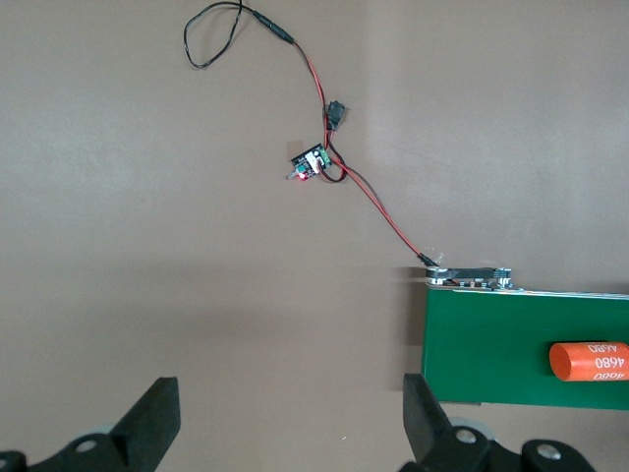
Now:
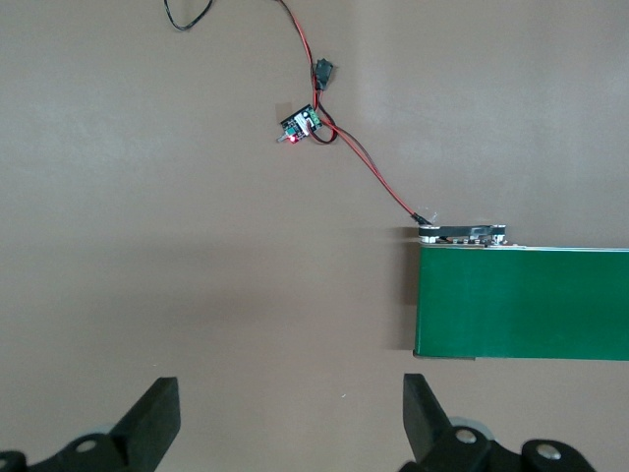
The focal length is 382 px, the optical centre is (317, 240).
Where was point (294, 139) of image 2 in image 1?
[304, 176]
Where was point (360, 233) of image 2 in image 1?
[366, 271]
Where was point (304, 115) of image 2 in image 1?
[314, 154]
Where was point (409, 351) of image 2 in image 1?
hidden
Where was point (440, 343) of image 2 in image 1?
[446, 387]
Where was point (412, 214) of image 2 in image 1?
[418, 254]
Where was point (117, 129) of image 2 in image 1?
[128, 160]
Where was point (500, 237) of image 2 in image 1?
[506, 280]
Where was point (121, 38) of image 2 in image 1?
[138, 73]
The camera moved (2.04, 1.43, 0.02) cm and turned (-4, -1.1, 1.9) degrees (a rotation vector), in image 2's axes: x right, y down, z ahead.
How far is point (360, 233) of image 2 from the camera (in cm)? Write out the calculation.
Same point in image 1: (366, 271)
Lens distortion: small
Corrected for the turn = (366, 271) rotated by (4, 1.1, -1.9) degrees = (374, 243)
Parallax in x = 374 − 360 = 14 px
Pixels from centre = 374 − 317 = 57 px
Depth = (focal length × move right − pixels from centre × move ahead) / parallax = (382 × 2.04 − 57 × 0.02) / 14 = (779.28 − 1.14) / 14 = 778.14 / 14 = 55.6 cm
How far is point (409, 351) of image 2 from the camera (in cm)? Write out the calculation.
Same point in image 1: hidden, so can't triangulate
Depth by eye ≈ 58.4 cm
